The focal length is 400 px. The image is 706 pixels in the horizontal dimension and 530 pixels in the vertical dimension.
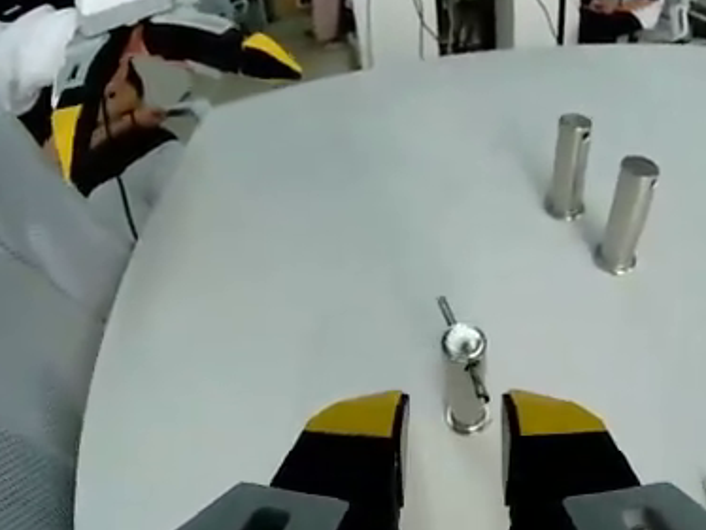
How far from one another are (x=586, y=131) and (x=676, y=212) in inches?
3.95

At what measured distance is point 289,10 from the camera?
12.560 feet

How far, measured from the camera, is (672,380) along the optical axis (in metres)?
0.134

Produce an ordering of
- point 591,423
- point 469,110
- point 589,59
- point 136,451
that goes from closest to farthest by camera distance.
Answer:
1. point 591,423
2. point 136,451
3. point 469,110
4. point 589,59

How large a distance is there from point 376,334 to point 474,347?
0.092 m

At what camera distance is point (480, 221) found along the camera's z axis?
236mm

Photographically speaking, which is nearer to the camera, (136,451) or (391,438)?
(391,438)

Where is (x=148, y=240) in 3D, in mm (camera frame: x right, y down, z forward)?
(-173, -15, 302)

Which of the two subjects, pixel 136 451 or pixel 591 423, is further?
pixel 136 451

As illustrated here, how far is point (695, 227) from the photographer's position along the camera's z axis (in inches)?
7.34

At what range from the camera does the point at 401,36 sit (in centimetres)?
146.7

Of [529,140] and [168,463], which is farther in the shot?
[529,140]

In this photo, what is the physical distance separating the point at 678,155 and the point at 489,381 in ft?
0.849

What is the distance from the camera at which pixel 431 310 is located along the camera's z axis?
0.200 meters

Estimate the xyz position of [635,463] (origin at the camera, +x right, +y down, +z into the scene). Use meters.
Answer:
(0.107, 0.086, 0.117)

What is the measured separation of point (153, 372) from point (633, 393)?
0.247 m

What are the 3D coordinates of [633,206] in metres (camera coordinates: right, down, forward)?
(0.132, -0.025, 0.154)

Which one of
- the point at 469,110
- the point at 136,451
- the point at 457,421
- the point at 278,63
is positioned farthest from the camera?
the point at 469,110

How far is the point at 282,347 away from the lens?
0.203m

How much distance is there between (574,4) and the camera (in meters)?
1.496

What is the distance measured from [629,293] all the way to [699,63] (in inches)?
20.71

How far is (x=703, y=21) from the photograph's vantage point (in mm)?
1828

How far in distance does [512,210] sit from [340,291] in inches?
4.70
